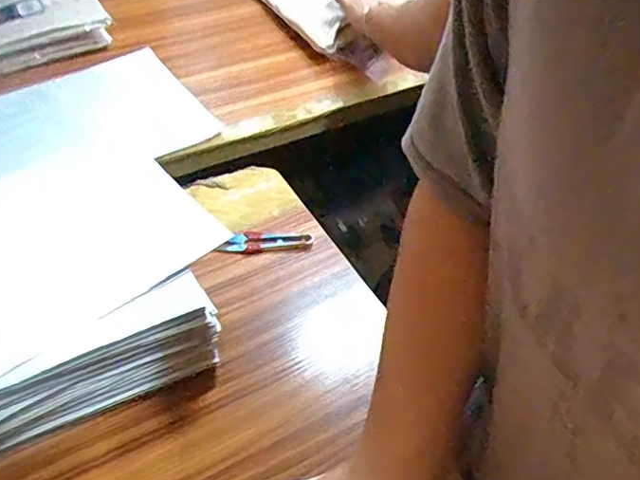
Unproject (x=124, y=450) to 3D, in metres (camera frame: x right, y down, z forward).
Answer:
(-0.157, 0.169, 0.439)

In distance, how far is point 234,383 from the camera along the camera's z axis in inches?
19.10

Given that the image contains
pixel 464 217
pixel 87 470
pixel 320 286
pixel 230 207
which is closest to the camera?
pixel 464 217

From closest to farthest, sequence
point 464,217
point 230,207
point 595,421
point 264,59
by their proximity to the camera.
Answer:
point 595,421 → point 464,217 → point 230,207 → point 264,59

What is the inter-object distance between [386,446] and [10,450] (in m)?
0.293

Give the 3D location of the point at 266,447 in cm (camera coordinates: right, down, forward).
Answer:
(-4.3, 17.0, 44.8)

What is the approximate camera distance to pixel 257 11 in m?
0.951

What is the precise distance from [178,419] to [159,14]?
700mm

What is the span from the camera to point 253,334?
1.713 feet

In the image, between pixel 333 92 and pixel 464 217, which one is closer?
pixel 464 217

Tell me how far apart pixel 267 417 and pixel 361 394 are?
8.4cm

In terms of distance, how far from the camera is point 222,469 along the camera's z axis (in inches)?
17.08

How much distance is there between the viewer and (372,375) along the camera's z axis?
49.4 cm

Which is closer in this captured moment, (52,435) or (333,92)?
(52,435)

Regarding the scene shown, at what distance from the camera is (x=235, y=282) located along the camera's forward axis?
1.847 ft

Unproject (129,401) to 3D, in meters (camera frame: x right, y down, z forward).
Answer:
(-0.160, 0.136, 0.462)

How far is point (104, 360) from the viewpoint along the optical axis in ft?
1.390

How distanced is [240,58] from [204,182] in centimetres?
28.4

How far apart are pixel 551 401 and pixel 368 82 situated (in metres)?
0.646

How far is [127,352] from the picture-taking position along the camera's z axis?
0.431 metres

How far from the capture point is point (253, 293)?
1.830 feet

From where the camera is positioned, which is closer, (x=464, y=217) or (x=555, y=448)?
(x=555, y=448)

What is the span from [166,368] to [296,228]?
0.727ft
